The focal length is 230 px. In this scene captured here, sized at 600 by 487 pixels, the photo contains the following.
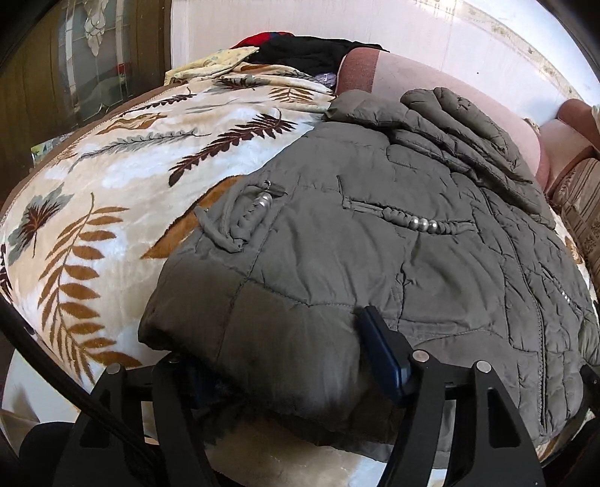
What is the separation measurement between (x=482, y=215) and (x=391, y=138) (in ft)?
0.522

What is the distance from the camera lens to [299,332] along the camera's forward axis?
90 millimetres

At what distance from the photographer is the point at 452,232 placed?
167mm

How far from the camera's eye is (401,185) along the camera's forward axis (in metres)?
0.198

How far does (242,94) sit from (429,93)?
1.362 feet

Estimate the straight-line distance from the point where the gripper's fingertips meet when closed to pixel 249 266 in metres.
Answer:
0.040

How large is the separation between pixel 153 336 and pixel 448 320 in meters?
0.153

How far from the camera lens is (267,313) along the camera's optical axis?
0.308ft

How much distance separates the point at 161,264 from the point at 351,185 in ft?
0.517

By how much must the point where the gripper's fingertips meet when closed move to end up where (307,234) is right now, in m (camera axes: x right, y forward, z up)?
(0.006, 0.006, 0.044)

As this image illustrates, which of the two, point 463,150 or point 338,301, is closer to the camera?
point 338,301

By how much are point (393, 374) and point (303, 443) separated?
0.068 m

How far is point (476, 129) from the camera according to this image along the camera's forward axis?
0.861 ft

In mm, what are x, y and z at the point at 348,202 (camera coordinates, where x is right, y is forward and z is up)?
(37, 169, 36)

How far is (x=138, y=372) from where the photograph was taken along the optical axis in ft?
0.210

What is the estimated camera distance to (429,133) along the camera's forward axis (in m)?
0.250

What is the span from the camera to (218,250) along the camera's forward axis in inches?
4.56

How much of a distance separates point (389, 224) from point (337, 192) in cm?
4.8

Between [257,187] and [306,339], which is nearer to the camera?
[306,339]

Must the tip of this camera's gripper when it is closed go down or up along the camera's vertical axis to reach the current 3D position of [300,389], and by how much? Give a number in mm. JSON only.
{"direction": "down", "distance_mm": 18}

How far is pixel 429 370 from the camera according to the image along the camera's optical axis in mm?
63

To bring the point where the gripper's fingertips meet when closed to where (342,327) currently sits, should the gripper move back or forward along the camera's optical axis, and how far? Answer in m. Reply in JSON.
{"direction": "back", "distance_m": 0.033}

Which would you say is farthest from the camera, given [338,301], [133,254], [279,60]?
[279,60]

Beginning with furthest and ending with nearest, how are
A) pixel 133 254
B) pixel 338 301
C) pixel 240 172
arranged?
pixel 240 172 → pixel 133 254 → pixel 338 301

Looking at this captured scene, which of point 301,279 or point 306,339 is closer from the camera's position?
point 306,339

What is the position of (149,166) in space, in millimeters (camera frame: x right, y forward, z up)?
(-175, 217, 99)

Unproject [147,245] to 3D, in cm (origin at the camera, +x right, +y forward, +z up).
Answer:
(-11.1, 14.4, 0.3)
